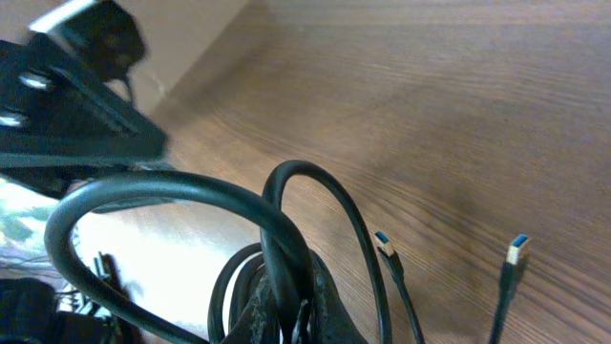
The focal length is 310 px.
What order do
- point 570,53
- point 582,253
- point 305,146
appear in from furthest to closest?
point 305,146 > point 570,53 > point 582,253

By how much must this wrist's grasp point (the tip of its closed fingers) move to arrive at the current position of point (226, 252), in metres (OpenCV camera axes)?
(-0.101, 0.074, 0.317)

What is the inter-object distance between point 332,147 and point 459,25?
0.758 ft

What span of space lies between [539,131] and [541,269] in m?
0.127

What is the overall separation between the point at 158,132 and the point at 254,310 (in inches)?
4.97

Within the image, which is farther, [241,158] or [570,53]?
[241,158]

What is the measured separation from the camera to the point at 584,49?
0.970 feet

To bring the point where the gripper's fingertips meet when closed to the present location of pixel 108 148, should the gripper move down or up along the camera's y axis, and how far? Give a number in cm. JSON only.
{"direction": "up", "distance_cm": 4.6}

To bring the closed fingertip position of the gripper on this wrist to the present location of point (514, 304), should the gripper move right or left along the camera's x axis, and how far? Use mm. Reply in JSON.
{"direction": "right", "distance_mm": 154}

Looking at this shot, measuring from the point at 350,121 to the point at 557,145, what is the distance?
0.222m

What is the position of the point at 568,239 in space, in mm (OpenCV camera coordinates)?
(196, 50, 226)

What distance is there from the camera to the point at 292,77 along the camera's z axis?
0.560m

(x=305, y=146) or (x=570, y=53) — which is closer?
(x=570, y=53)

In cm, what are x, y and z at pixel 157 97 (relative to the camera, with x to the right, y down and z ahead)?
(-41.0, -20.6, 86.9)

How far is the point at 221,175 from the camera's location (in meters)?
0.516

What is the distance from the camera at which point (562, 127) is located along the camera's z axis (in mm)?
269

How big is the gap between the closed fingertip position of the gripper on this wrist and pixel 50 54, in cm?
16.0

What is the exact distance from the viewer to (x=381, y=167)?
1.152 ft

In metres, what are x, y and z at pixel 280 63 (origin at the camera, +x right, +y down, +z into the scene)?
(-0.045, -0.213, 0.615)

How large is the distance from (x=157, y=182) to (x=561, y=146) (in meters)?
0.317

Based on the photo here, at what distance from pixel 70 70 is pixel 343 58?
42.0 centimetres

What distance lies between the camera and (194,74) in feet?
2.782

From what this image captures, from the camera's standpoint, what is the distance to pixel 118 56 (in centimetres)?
22.6

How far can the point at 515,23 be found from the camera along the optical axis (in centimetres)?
35.7

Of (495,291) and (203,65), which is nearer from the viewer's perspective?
(495,291)

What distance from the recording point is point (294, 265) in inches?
3.34

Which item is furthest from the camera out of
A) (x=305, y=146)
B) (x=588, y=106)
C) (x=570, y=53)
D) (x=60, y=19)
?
(x=305, y=146)
